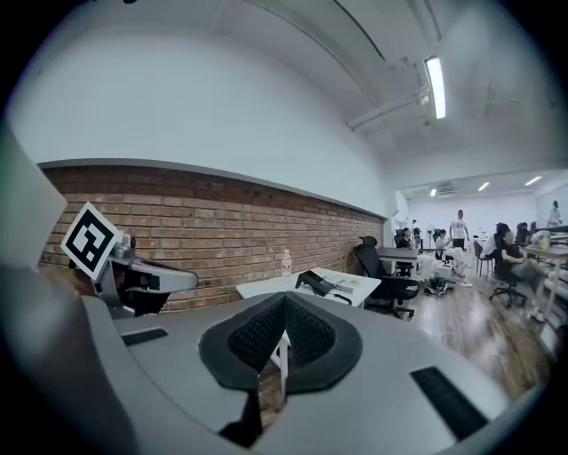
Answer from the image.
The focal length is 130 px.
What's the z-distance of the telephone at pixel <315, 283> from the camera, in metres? 0.711 metres
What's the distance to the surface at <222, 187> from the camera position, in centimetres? 79.7 centimetres
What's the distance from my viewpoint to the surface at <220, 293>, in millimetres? 749 millimetres
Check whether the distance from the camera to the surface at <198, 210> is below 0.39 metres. No
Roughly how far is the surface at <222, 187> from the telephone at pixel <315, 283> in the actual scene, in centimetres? 81.3 centimetres
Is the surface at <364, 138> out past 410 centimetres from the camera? No
